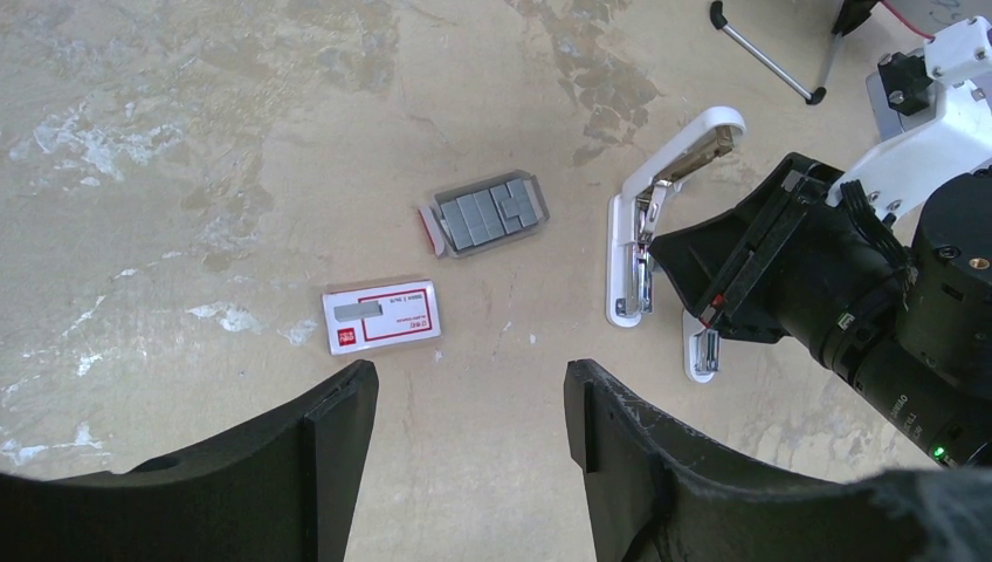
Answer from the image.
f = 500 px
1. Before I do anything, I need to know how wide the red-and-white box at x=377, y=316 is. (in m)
It measures about 0.036m.
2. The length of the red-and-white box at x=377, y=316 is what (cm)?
I'd say 6.6cm.
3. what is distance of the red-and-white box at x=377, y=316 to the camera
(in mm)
Its depth is about 308mm.
